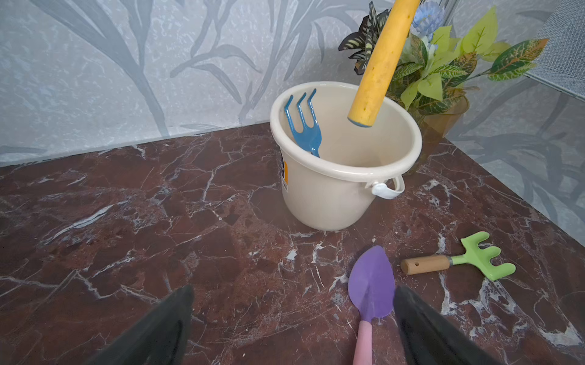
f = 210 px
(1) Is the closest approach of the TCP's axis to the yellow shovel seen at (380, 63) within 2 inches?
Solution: no
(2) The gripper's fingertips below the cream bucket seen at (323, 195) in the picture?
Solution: yes
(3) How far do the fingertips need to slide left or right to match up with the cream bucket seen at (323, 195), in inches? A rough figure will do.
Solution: 2 to the right
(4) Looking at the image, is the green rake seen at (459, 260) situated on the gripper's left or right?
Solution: right
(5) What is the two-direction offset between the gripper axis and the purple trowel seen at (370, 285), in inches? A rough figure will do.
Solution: 5 to the right; 8 down
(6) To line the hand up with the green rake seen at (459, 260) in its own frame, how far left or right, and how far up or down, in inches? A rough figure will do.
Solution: 12 to the right; 7 down
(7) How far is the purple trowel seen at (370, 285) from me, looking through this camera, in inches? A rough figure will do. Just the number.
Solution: 13
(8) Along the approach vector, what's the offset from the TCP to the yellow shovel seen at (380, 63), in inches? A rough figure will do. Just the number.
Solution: 6
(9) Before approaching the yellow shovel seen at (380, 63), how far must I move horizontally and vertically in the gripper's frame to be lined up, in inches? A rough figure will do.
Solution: 3 to the right; 4 up
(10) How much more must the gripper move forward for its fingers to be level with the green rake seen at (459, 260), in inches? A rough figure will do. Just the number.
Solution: 8
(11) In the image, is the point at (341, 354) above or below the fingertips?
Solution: below
